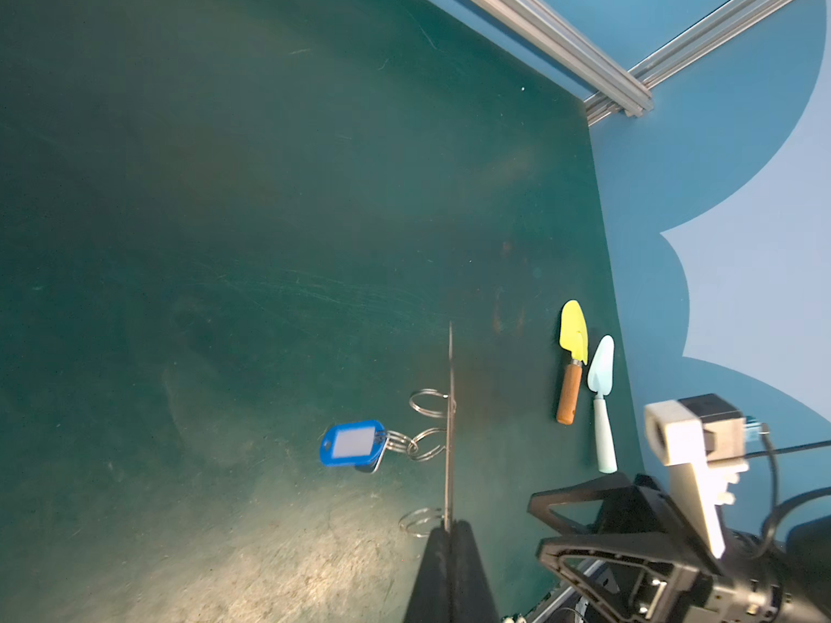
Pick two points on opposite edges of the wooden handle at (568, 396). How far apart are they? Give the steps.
True size ≈ 8.2 cm
Edge pixels: (564, 423), (575, 362)
Apparent size = sqrt((575 - 564)^2 + (423 - 362)^2) = 62 px
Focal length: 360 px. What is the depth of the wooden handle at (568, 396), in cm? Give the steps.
Depth = focal length * true size / apparent size = 360 * 8.2 / 62 = 47.6 cm
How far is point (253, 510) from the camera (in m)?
0.27
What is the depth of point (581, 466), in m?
0.54
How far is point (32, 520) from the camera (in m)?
0.20
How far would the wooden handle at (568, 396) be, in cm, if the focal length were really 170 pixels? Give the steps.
Depth = focal length * true size / apparent size = 170 * 8.2 / 62 = 22.5 cm
